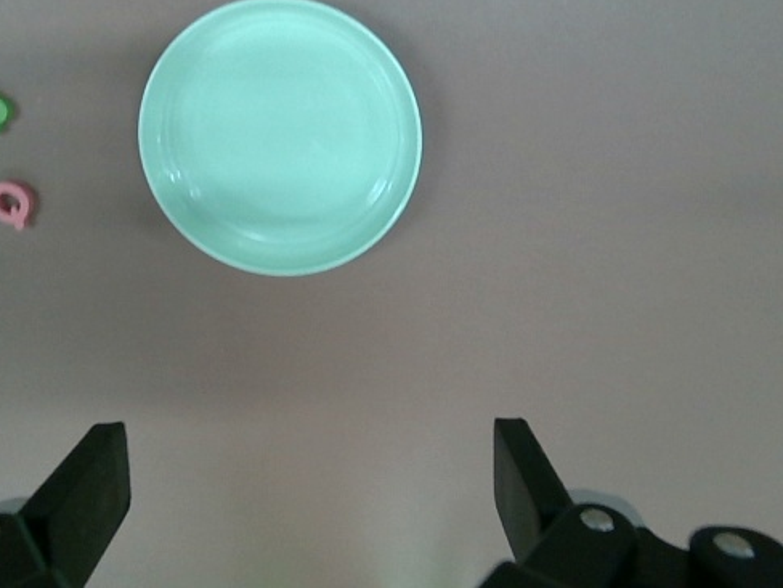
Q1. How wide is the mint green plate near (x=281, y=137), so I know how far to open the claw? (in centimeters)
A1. 19.8 centimeters

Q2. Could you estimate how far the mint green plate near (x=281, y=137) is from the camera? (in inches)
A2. 17.9 inches

